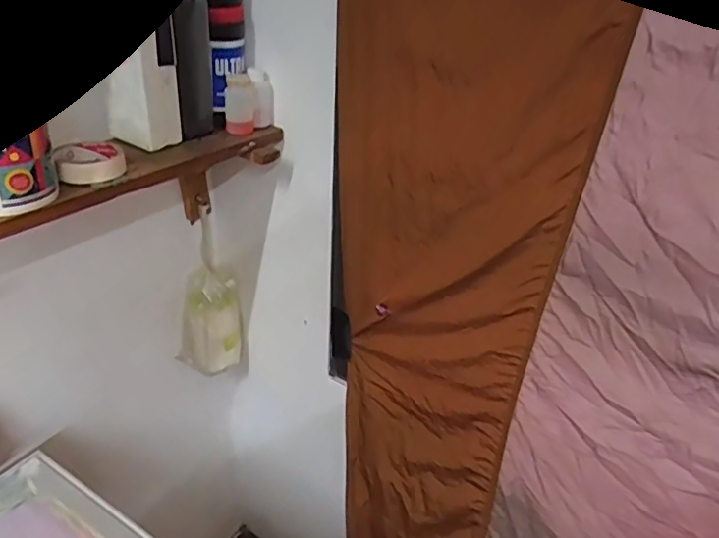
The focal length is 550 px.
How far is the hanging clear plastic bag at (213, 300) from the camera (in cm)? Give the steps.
Endpoints: (209, 206), (188, 365)
Real span ≈ 32.7 cm
Apparent span = √((209 - 188)² + (365 - 206)²) = 160 px
Depth = focal length × real span / apparent span = 550 × 32.7 / 160 = 112.4 cm
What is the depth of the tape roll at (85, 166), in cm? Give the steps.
Endpoints: (56, 165), (126, 161)
Real span ≈ 8.9 cm
Apparent span = √((126 - 56)² + (165 - 161)²) = 70 px
Depth = focal length × real span / apparent span = 550 × 8.9 / 70 = 69.9 cm
